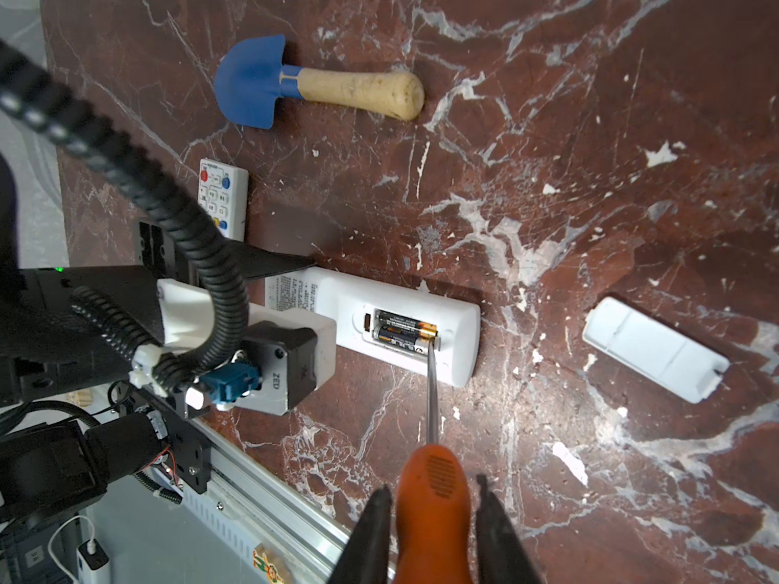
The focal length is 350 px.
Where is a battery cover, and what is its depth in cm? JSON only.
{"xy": [655, 350], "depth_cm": 17.2}
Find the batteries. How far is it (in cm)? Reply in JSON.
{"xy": [405, 331], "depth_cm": 21.6}
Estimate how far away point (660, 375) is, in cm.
17.3
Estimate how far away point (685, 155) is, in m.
0.156
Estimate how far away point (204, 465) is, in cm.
39.6
